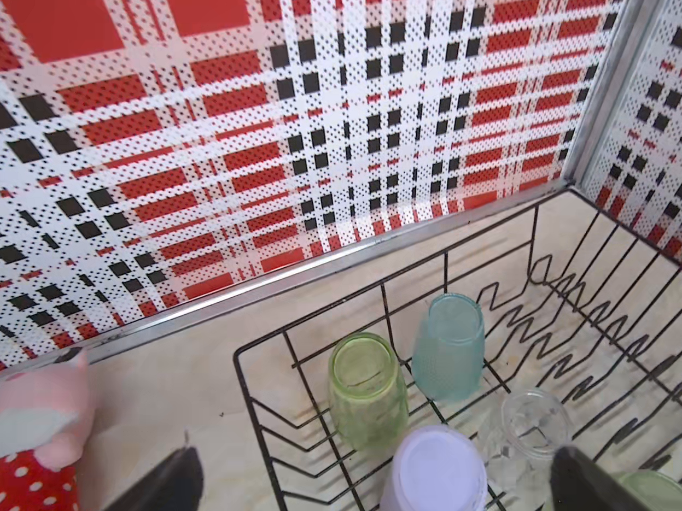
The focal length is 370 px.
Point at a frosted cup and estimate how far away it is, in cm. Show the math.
Location: (449, 346)
Edge pixels: (444, 400), (451, 293)
Size in the image = sqrt((451 - 444)^2 + (400 - 293)^2) = 107 px
True size ≈ 10.5 cm
Depth = focal length * true size / size in the image = 370 * 10.5 / 107 = 36.3 cm
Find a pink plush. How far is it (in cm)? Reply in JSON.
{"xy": [33, 417], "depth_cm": 34.4}
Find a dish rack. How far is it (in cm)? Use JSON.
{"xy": [657, 360], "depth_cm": 44.5}
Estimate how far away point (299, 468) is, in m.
0.384
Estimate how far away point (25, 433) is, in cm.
33.9
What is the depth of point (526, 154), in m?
0.646
